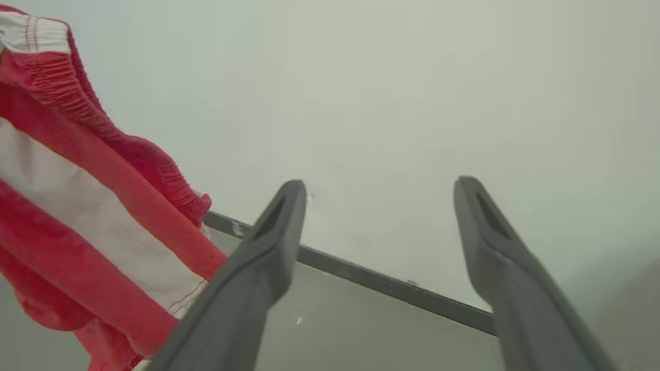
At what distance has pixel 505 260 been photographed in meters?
0.07

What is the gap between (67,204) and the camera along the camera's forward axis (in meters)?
0.22

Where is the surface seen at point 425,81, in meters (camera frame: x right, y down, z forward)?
(0.112, -0.123, 0.430)

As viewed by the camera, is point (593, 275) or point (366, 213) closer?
point (593, 275)

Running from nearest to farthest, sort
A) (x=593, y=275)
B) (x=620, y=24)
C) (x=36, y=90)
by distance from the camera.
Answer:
(x=36, y=90), (x=620, y=24), (x=593, y=275)

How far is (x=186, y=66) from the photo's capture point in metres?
0.62

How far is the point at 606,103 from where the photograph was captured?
1.128 ft

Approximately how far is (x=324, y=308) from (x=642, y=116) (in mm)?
542

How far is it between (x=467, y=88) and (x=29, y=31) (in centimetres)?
37.6

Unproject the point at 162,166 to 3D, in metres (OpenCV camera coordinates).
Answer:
(-0.109, -0.013, 0.253)

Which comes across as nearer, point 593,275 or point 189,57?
point 593,275

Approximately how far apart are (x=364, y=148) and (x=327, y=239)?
21.4cm

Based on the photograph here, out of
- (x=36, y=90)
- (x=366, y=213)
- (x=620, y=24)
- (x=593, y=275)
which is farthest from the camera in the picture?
(x=366, y=213)

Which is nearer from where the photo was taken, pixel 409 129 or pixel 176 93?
pixel 409 129

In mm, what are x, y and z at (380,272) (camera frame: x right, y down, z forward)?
(89, 150, 646)

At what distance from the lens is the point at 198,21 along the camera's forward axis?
562 millimetres

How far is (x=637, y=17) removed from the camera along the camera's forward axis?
0.30 meters

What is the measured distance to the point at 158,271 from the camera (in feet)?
0.83

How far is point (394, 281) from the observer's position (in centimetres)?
63.7

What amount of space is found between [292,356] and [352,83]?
0.43 meters

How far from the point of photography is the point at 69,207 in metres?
0.22

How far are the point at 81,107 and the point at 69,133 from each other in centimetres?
2.2

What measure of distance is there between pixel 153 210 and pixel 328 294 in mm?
503
